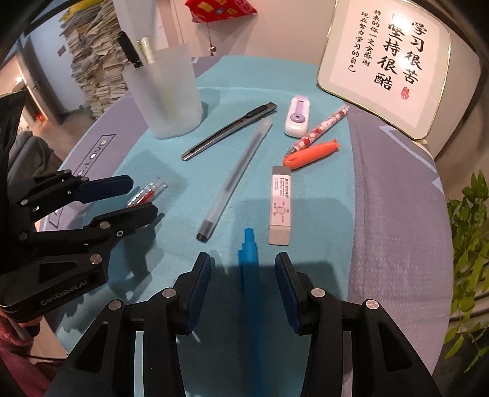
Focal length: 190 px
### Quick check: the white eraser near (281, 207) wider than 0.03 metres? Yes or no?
no

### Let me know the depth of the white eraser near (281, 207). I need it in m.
0.135 metres

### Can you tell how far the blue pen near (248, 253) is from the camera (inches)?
4.8 inches

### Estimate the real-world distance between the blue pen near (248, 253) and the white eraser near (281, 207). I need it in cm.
4.1 centimetres

